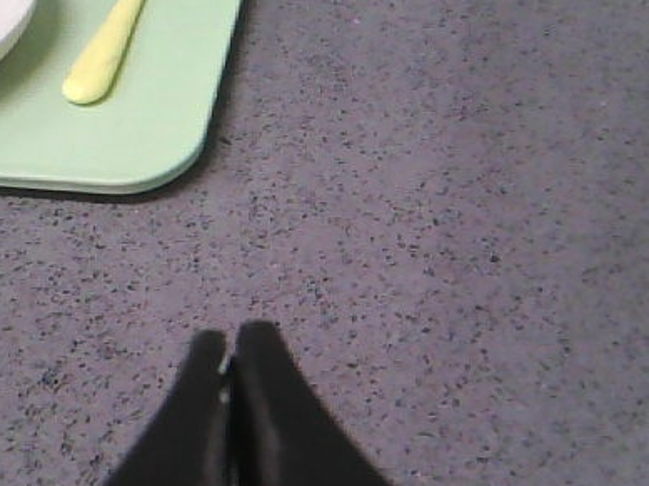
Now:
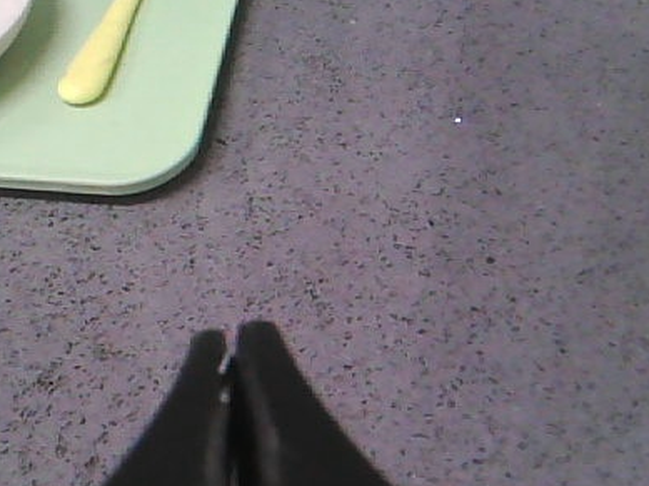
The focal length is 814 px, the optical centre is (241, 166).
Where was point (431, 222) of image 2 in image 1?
[435, 221]
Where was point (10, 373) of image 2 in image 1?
[16, 371]
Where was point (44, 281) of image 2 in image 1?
[48, 280]
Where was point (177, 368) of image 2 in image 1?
[180, 367]
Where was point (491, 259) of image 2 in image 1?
[495, 258]
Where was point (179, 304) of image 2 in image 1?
[184, 303]
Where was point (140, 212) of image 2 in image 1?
[145, 211]
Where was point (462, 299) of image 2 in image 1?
[467, 298]
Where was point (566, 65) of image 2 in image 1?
[570, 65]
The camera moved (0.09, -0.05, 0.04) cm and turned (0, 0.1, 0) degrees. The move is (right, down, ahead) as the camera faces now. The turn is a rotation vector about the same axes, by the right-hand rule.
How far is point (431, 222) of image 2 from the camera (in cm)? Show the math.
Same point in image 1: (435, 221)
Lens distortion: small
Corrected for the turn = (435, 221) rotated by (0, -0.1, 0) degrees = (433, 221)
Shift in x = 433 - 431 = 2 px, too small to triangulate
Depth by eye ~ 32.0 cm
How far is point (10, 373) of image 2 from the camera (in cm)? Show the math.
Same point in image 1: (16, 371)
Lens distortion: small
Corrected for the turn = (16, 371) rotated by (0, -0.1, 0) degrees = (14, 371)
Shift in x = 14 - 10 = 4 px, too small to triangulate
Depth by eye ~ 28.3 cm
